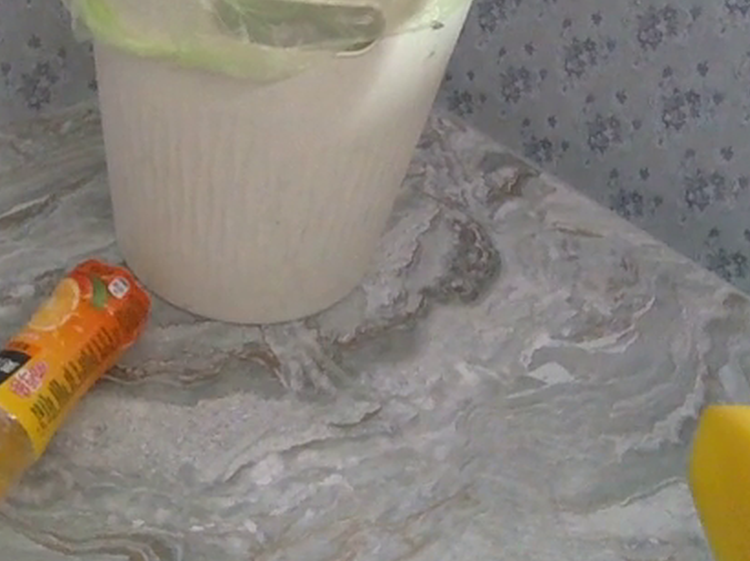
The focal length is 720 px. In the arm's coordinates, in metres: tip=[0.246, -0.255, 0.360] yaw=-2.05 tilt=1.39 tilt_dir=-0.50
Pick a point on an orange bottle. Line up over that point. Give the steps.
Orange bottle: pixel (59, 349)
Going straight down, the gripper lands: below the image
Error right in the image ≈ -0.121 m
Error up in the image ≈ 0.229 m
Image right, in the arm's axes = (cos(yaw), sin(yaw)) = (cos(-2.05), sin(-2.05)) = (-0.461, -0.887)
Image up, in the arm's axes = (-sin(yaw), cos(yaw)) = (0.887, -0.461)
Move = error right · image right + error up · image up = -0.121 · (-0.461, -0.887) + 0.229 · (0.887, -0.461) = (0.259, 0.002) m
Target = tip + move = (0.246, -0.255) + (0.259, 0.002) = (0.505, -0.253) m
Distance to move = √(0.259² + 0.002²) = 0.259 m
Lined up already (within 0.02 m)? 0.259 ≥ 0.02, so no
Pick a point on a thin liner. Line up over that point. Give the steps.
Thin liner: pixel (278, 11)
Going straight down, the gripper lands: below the image
Error right in the image ≈ -0.017 m
Error up in the image ≈ 0.276 m
Image right, in the arm's axes = (cos(yaw), sin(yaw)) = (cos(-2.05), sin(-2.05)) = (-0.461, -0.887)
Image up, in the arm's axes = (-sin(yaw), cos(yaw)) = (0.887, -0.461)
Move = error right · image right + error up · image up = -0.017 · (-0.461, -0.887) + 0.276 · (0.887, -0.461) = (0.253, -0.112) m
Target = tip + move = (0.246, -0.255) + (0.253, -0.112) = (0.499, -0.367) m
Distance to move = √(0.253² + (-0.112)²) = 0.277 m
Lined up already (within 0.02 m)? 0.277 ≥ 0.02, so no
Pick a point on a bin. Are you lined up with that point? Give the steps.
Bin: pixel (260, 178)
Going straight down, the gripper lands: below the image
Error right in the image ≈ -0.016 m
Error up in the image ≈ 0.297 m
Image right, in the arm's axes = (cos(yaw), sin(yaw)) = (cos(-2.05), sin(-2.05)) = (-0.461, -0.887)
Image up, in the arm's axes = (-sin(yaw), cos(yaw)) = (0.887, -0.461)
Move = error right · image right + error up · image up = -0.016 · (-0.461, -0.887) + 0.297 · (0.887, -0.461) = (0.271, -0.123) m
Target = tip + move = (0.246, -0.255) + (0.271, -0.123) = (0.517, -0.378) m
Distance to move = √(0.271² + (-0.123)²) = 0.298 m
Lined up (within 0.02 m)? 0.298 ≥ 0.02, so no
